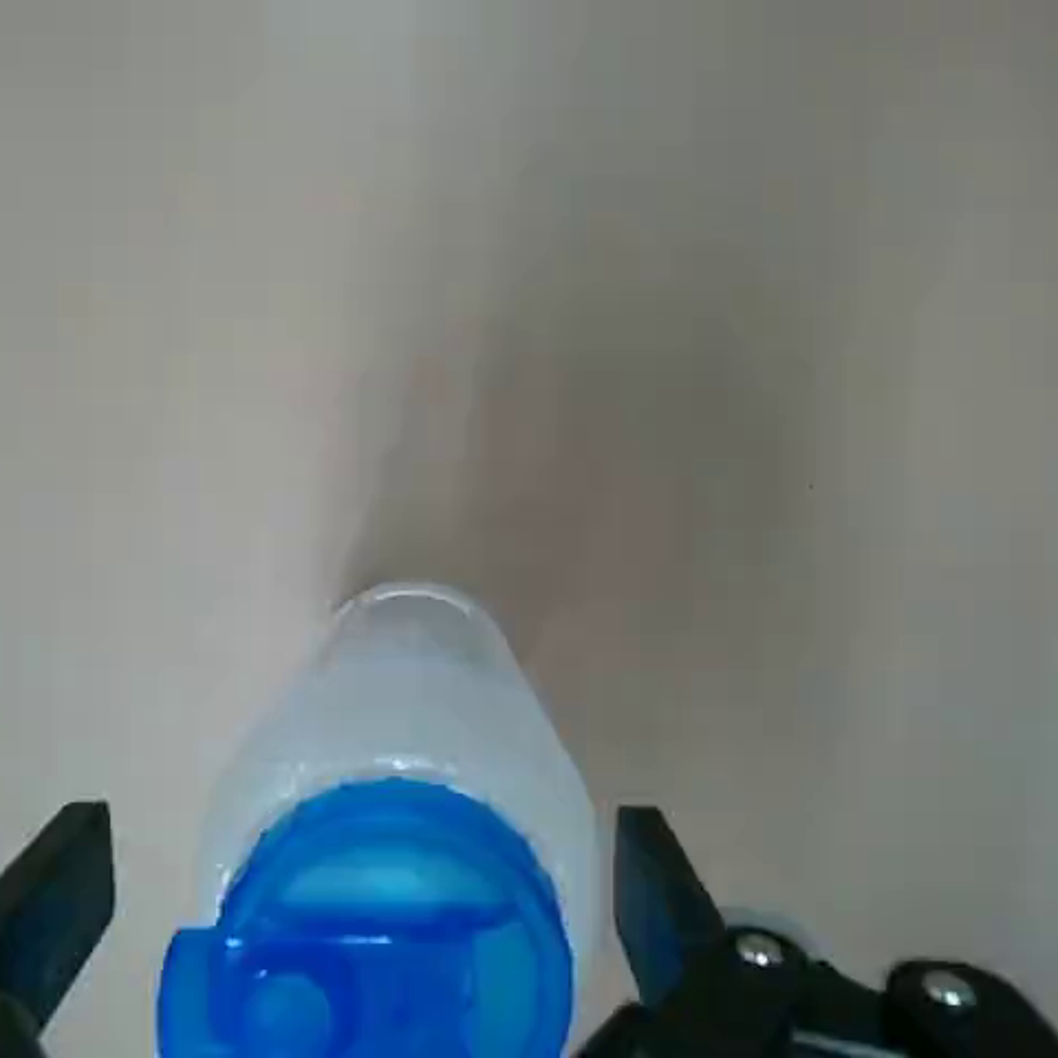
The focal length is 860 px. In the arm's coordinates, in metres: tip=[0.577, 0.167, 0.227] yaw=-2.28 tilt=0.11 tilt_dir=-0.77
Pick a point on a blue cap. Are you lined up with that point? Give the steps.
Blue cap: at (369, 929)
Spot straight below the gripper: (368, 818)
Error right in the picture ≈ 0.003 m
Error up in the picture ≈ -0.009 m
Picture right, in the arm's axes = (cos(yaw), sin(yaw)) = (cos(-2.28), sin(-2.28)) = (-0.651, -0.759)
Picture up, in the arm's axes = (-sin(yaw), cos(yaw)) = (0.759, -0.651)
Move = error right × picture right + error up × picture up = 0.003 × (-0.651, -0.759) + (-0.009) × (0.759, -0.651) = (-0.009, 0.004) m
Goal = tip + move = (0.577, 0.167) + (-0.009, 0.004) = (0.568, 0.171) m
Distance to move = √((-0.009)² + 0.004²) = 0.010 m
Lined up (within 0.02 m)? 0.010 < 0.02, so yes
